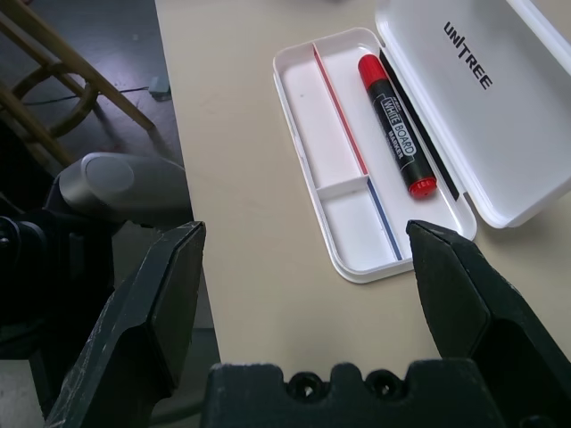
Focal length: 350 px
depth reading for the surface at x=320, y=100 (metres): 0.279
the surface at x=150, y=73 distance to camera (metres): 1.381
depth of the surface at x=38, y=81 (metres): 1.188
